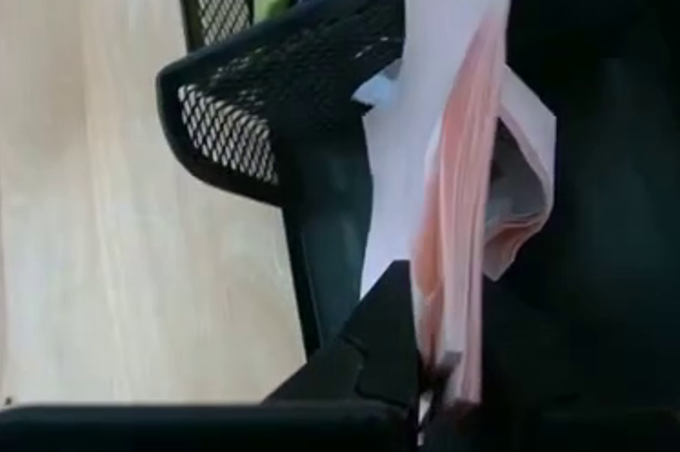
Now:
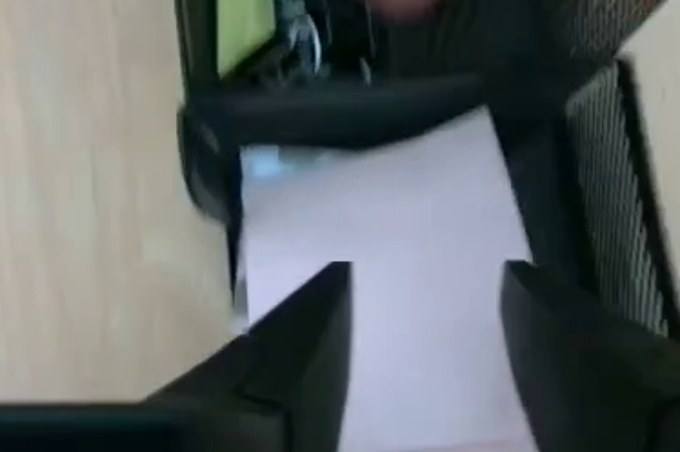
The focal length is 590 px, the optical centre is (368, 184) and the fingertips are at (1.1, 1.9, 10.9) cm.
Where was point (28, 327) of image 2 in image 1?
[140, 329]
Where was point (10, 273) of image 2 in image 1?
[123, 281]
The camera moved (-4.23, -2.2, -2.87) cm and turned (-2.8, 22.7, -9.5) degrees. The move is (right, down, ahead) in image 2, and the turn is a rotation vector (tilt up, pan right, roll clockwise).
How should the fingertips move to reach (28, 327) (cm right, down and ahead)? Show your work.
In image 1: (140, 329)
Lens distortion: small
With the camera's turn undone = (140, 329) rotated by (2.8, -22.7, 9.5) degrees = (-220, 263)
Parallax in x = -220 - 28 = -248 px
Pixels from centre = -220 - 368 = -588 px
Depth = (focal length * move right - pixels from centre * move ahead) / parallax = (590 * (-4.23) - (-588) * (-2.87)) / (-248) = (-2495.7 - 1687.56) / (-248) = -4183.26 / (-248) = 16.9 cm
Right of the camera = (x - centre x) * depth / focal length = (28 - 368) * 16.9 / 590 = -9.7 cm
Down from the camera = (y - centre y) * depth / focal length = (327 - 184) * 16.9 / 590 = 4.1 cm
Offset = (right, down, depth) - fingertips = (-9.7, 4.1, 16.9) - (1.1, 1.9, 10.9) = (-10.8, 2.2, 6.0) cm
Between the fingers? no
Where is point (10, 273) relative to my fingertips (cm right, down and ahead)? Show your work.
In image 1: (123, 281)
Lens distortion: small
With the camera's turn undone = (123, 281) rotated by (2.8, -22.7, 9.5) degrees = (-239, 199)
Parallax in x = -239 - 10 = -249 px
Pixels from centre = -239 - 368 = -607 px
Depth = (focal length * move right - pixels from centre * move ahead) / parallax = (590 * (-4.23) - (-607) * (-2.87)) / (-249) = (-2495.7 - 1742.09) / (-249) = -4237.79 / (-249) = 17.0 cm
Right of the camera = (x - centre x) * depth / focal length = (10 - 368) * 17.0 / 590 = -10.3 cm
Down from the camera = (y - centre y) * depth / focal length = (273 - 184) * 17.0 / 590 = 2.6 cm
Offset = (right, down, depth) - fingertips = (-10.3, 2.6, 17.0) - (1.1, 1.9, 10.9) = (-11.4, 0.7, 6.1) cm
Between the fingers? no
